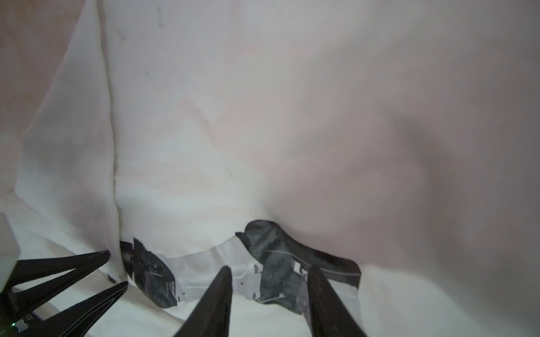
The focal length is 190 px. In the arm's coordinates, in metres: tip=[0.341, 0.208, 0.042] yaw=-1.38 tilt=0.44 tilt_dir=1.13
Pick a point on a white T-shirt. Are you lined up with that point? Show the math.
White T-shirt: pixel (263, 116)
Where the gripper would land: (283, 240)
Error right in the image ≈ -0.012 m
Error up in the image ≈ 0.074 m
Image right, in the arm's axes = (cos(yaw), sin(yaw)) = (cos(-1.38), sin(-1.38)) = (0.190, -0.982)
Image up, in the arm's axes = (-sin(yaw), cos(yaw)) = (0.982, 0.190)
Move = error right × image right + error up × image up = -0.012 × (0.190, -0.982) + 0.074 × (0.982, 0.190) = (0.070, 0.026) m
Target = tip + move = (0.341, 0.208) + (0.070, 0.026) = (0.411, 0.234) m
Distance to move = √(0.070² + 0.026²) = 0.075 m
Lined up (within 0.02 m)? 0.075 ≥ 0.02, so no
